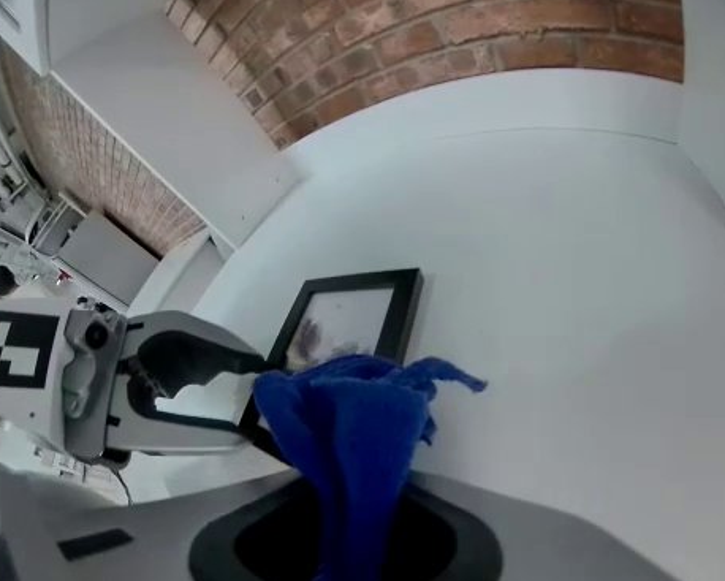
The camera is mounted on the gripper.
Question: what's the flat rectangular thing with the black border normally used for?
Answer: It looks like a picture frame, used to hold and display a photo or print.

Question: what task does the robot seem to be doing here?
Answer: Probably wiping or dusting with a cloth

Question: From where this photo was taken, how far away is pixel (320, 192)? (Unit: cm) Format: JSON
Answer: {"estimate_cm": 42.5}

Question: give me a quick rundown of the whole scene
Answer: A wrist or gripper camera looks over a white surface with a brick wall behind it. A bunched blue cloth is in the foreground, overlapping a black-framed picture, and another grey gripper with black fingers reaches in from the left. More brick wall and some room clutter show at the far left.

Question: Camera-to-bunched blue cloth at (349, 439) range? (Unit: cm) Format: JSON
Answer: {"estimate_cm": 6.7}

